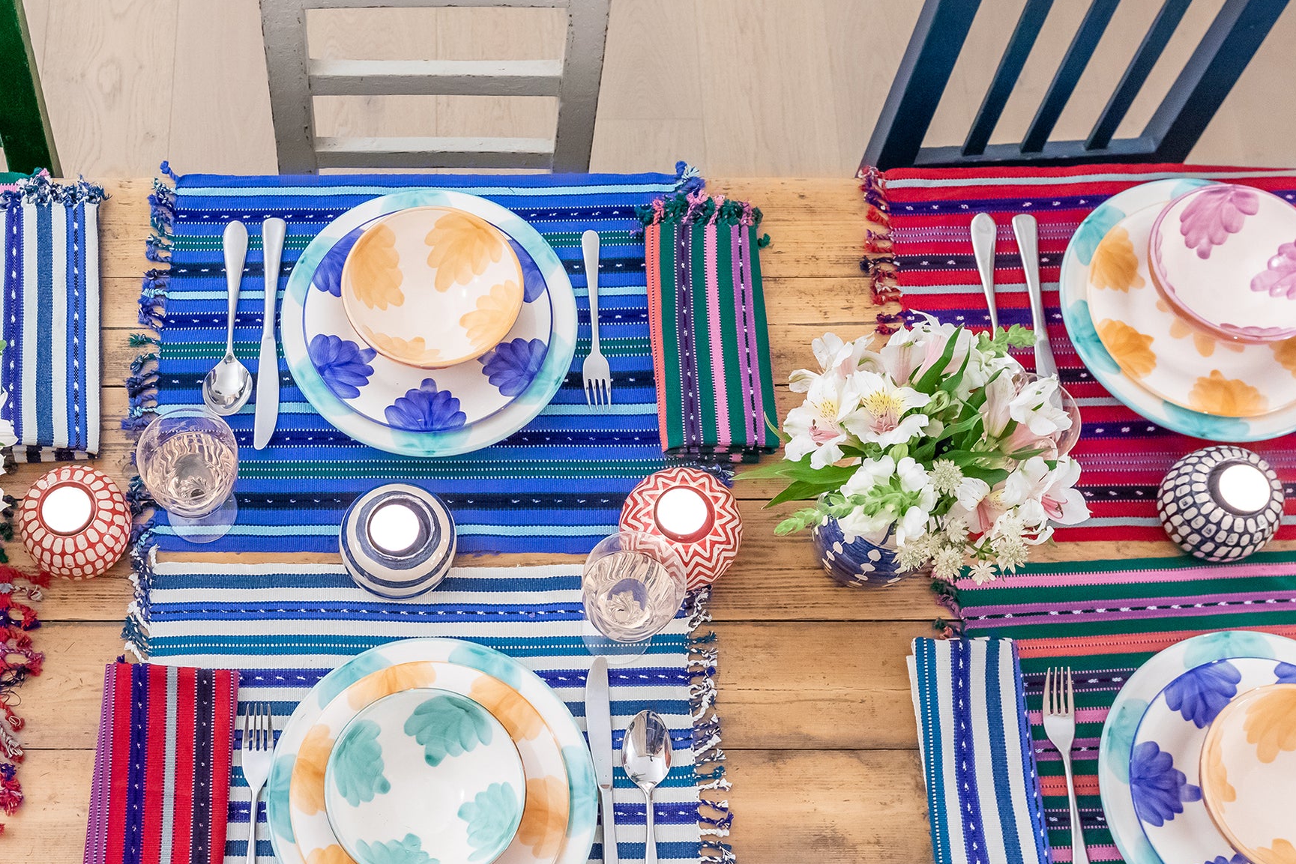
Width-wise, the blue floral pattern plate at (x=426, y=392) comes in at 25.9 centimeters.
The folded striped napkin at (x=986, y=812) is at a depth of 116.3 centimeters.
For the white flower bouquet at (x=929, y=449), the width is 22.3 centimeters.
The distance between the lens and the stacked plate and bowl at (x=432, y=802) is 114.1 centimeters.
